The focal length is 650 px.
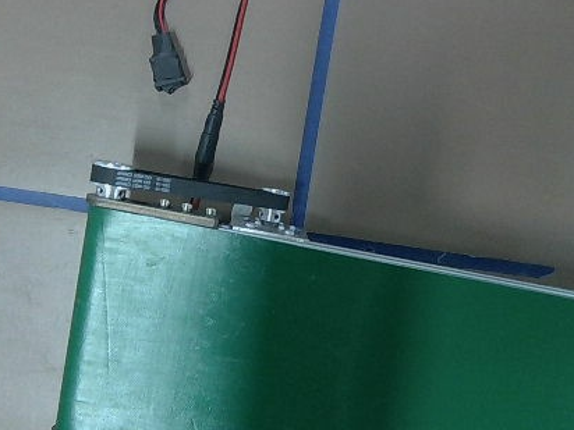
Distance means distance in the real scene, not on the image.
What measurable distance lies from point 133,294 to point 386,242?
183mm

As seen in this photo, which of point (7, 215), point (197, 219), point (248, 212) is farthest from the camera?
point (7, 215)

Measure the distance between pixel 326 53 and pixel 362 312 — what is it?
179 millimetres

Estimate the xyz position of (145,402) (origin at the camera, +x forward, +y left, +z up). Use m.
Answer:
(0.396, 0.088, -0.117)

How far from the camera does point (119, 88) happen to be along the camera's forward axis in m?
0.445

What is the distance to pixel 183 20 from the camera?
441mm

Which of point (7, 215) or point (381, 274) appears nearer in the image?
point (381, 274)

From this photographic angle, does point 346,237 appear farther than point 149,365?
Yes

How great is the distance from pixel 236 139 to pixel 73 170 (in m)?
0.117

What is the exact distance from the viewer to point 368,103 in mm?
453

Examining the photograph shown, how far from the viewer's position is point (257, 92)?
1.473ft

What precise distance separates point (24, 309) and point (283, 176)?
0.212 m

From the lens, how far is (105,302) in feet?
1.278

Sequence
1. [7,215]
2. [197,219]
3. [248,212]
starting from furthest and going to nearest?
1. [7,215]
2. [248,212]
3. [197,219]

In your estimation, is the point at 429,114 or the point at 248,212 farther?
the point at 429,114

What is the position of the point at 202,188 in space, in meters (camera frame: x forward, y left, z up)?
(0.401, 0.053, 0.016)

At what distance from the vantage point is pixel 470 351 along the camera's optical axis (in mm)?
402

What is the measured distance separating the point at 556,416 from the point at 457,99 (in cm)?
21.7

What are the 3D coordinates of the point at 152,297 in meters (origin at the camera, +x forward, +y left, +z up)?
(0.391, 0.082, -0.050)

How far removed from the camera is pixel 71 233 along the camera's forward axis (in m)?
0.456

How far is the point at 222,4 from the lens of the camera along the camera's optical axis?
441 millimetres

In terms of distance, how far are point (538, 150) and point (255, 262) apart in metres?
0.219

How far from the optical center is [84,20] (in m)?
0.439
